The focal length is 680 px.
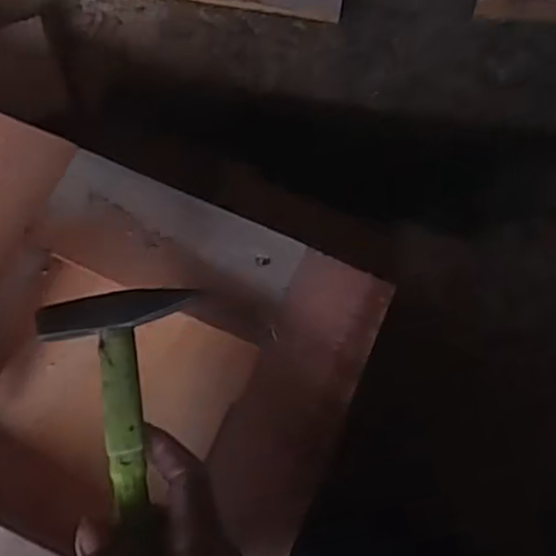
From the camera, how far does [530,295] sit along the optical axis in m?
0.543

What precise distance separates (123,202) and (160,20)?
221mm

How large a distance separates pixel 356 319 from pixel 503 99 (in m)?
0.260

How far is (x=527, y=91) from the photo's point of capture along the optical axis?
0.575 metres

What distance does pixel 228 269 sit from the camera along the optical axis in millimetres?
487

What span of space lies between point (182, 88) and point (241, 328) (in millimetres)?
234

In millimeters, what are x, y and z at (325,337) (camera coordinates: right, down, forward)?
(33, 39, 471)

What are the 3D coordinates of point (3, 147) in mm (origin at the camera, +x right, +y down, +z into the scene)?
(-203, -98, 512)

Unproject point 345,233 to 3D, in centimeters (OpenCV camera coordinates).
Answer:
(5.1, -3.4, 50.4)

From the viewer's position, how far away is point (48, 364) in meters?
0.517

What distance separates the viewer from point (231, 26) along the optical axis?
0.615m

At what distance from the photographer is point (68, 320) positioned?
1.316 ft

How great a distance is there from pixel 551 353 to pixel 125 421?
335 millimetres

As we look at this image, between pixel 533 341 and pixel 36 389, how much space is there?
376mm

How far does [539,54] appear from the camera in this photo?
576mm

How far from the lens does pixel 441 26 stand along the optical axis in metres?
0.598

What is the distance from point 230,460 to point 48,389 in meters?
0.145

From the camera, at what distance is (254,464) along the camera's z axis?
47.1 cm

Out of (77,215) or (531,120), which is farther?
(531,120)

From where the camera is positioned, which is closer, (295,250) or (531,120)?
(295,250)
